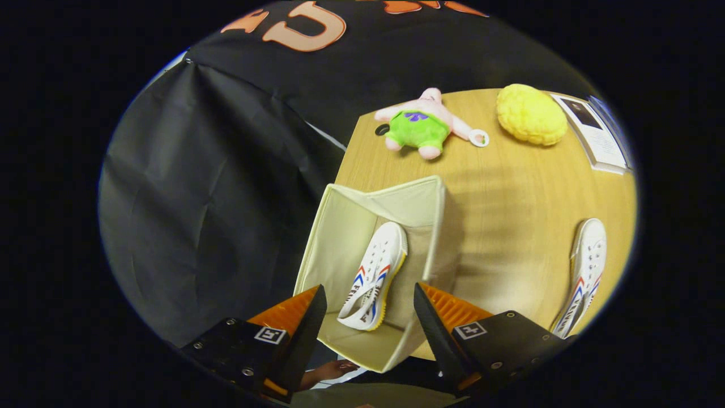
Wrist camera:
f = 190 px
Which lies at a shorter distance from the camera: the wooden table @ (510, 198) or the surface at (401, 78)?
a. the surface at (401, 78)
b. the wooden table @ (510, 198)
b
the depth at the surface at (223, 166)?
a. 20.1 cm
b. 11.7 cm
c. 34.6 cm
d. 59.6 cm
d
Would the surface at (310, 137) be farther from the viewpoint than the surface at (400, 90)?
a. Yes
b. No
a
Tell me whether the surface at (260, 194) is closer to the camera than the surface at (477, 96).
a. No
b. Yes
a
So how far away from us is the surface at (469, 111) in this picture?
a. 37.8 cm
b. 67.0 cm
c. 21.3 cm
a
